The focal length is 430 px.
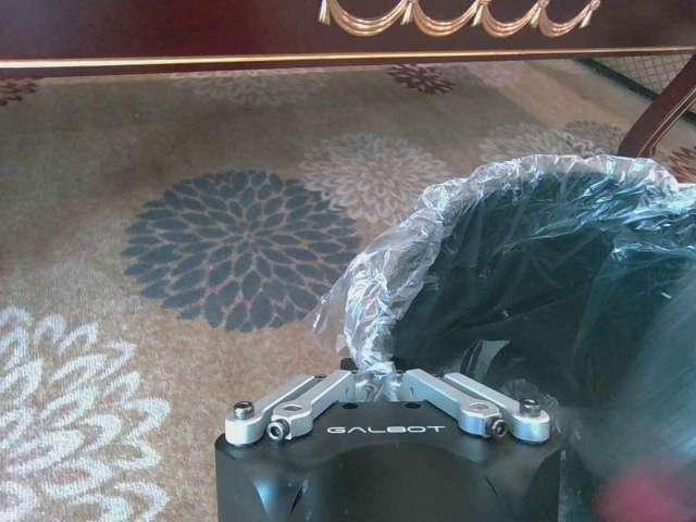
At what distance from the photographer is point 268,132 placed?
950 millimetres

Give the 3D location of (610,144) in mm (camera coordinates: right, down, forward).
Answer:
(742, -356, 1221)

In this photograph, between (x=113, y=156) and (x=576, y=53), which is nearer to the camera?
(x=576, y=53)

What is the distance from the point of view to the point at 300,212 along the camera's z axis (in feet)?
2.555

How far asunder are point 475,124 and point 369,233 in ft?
1.918

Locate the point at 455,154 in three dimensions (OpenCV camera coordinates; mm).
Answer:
(246, -269, 1019)

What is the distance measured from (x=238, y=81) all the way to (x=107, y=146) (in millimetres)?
415

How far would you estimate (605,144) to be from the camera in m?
1.215

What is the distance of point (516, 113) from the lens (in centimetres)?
125.4

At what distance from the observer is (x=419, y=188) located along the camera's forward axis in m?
0.897

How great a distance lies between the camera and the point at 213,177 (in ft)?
2.639

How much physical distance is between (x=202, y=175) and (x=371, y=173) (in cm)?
33.8

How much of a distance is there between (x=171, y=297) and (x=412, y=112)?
0.815 m

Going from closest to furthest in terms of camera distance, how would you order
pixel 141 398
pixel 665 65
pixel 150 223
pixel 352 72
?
1. pixel 141 398
2. pixel 150 223
3. pixel 352 72
4. pixel 665 65

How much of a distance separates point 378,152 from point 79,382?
0.720 m

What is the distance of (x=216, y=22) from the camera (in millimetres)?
408

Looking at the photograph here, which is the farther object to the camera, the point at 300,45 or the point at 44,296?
the point at 44,296

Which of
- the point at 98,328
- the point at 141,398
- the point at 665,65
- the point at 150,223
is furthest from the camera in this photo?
the point at 665,65

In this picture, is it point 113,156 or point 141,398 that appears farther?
point 113,156

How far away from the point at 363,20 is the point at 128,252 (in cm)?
46.6

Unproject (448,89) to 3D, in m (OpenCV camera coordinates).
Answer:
(0.293, -0.539, 1.291)

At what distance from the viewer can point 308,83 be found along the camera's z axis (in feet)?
3.789

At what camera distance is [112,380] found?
20.08 inches
